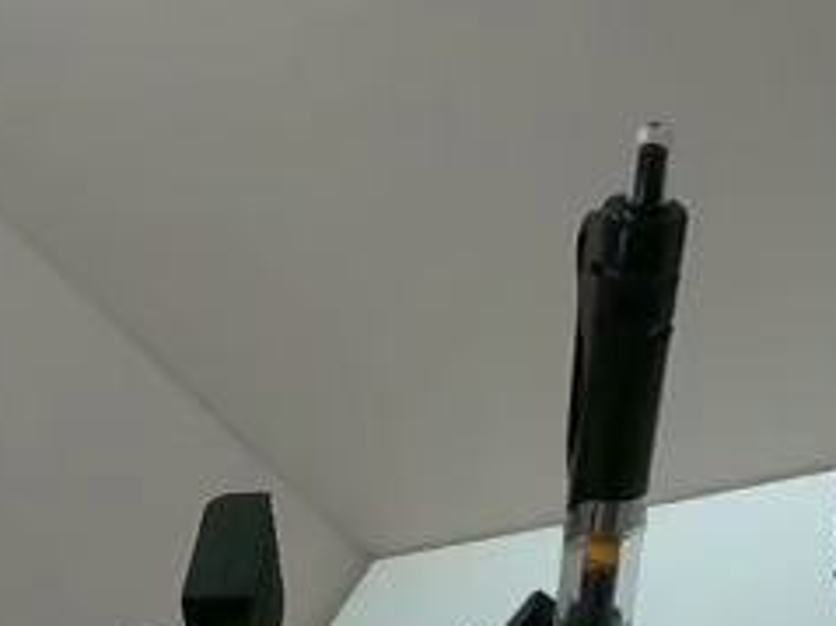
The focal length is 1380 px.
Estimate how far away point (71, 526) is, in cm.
81.1
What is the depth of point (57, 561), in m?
0.799
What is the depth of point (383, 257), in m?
0.700
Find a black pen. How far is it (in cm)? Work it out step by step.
Position in the image: (631, 236)
Endpoints: (572, 413), (655, 424)
Size in pixels = √((655 − 572)² + (424 − 413)²) = 84 px
Actual size ≈ 1.2 cm
Distance from the camera = focal length × actual size ÷ size in pixels = 1380 × 1.2 ÷ 84 = 19.7 cm
